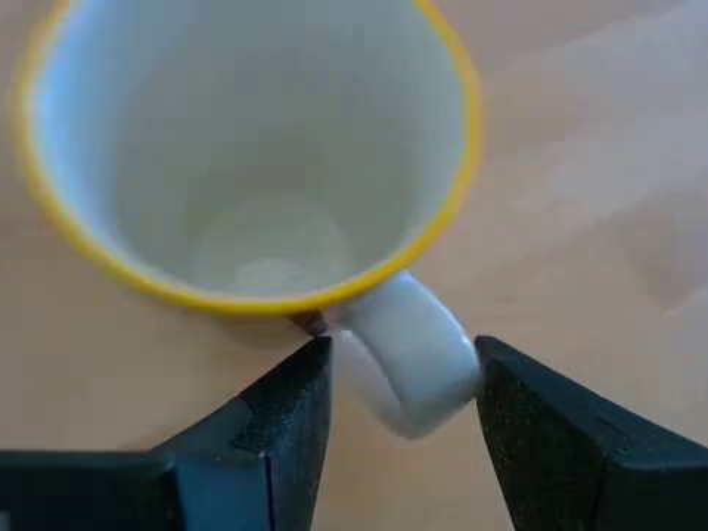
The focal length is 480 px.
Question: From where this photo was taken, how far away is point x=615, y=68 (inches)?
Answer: Approximately 9.9 inches.

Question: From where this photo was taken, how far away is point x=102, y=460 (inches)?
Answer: Approximately 1.4 inches.

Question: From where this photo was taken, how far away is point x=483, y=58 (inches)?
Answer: Approximately 9.4 inches.

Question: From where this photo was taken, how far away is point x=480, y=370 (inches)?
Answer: Approximately 3.8 inches.

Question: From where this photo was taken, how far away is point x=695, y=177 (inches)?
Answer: Approximately 9.3 inches.

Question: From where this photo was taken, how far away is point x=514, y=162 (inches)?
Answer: Approximately 8.8 inches.

